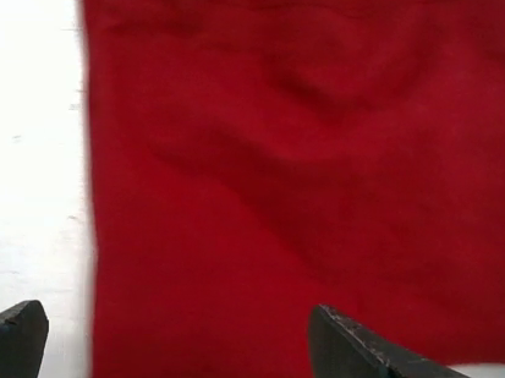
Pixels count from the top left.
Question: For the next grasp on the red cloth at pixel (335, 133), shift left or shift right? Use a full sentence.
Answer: The lateral correction needed for the red cloth at pixel (335, 133) is to the right.

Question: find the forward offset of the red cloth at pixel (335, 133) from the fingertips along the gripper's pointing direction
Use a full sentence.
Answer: The approach-axis offset between the TCP and the red cloth at pixel (335, 133) is 4.7 in.

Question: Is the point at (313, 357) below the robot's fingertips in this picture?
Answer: Yes.

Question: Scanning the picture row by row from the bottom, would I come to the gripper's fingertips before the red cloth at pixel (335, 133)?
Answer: Yes.

